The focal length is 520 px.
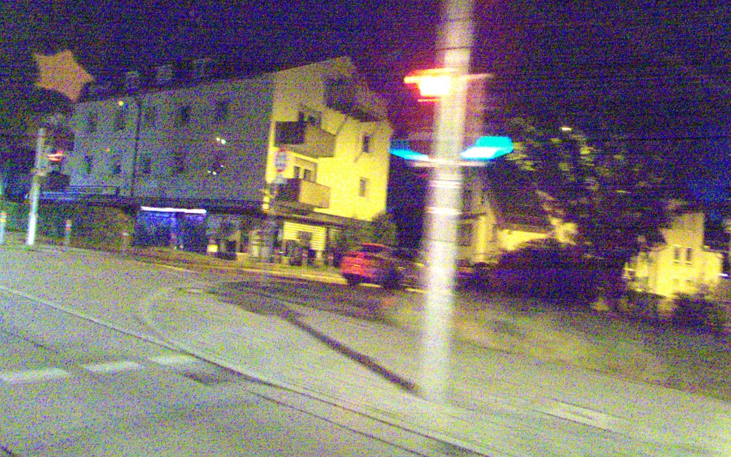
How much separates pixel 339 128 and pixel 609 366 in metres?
24.4

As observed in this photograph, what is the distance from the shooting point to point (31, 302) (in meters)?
7.98

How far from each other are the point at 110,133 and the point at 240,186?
12.6 m

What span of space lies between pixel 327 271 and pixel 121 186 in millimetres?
15550

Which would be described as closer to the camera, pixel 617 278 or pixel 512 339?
pixel 512 339

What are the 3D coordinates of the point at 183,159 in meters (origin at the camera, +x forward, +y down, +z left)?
(29.67, -3.72, 10.16)

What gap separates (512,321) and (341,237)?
17600mm

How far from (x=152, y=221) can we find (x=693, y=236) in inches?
1593

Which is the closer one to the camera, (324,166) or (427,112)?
(427,112)

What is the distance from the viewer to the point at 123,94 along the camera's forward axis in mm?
31890

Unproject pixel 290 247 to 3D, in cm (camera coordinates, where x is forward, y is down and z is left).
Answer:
(2827, 100, 399)

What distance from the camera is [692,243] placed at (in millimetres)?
40809

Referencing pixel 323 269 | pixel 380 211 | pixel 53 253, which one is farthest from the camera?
pixel 380 211

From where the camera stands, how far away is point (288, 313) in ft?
29.4

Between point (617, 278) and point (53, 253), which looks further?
point (617, 278)

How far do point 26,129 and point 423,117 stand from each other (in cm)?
1723

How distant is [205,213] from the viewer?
2816 cm

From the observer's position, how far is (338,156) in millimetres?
30045

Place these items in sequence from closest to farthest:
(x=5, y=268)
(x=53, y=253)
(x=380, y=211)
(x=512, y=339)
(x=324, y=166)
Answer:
(x=512, y=339)
(x=5, y=268)
(x=53, y=253)
(x=324, y=166)
(x=380, y=211)

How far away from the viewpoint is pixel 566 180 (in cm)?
1897

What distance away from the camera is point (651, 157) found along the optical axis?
738 inches

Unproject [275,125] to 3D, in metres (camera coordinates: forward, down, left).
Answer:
(25.85, -4.86, 4.37)

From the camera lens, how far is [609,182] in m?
16.5
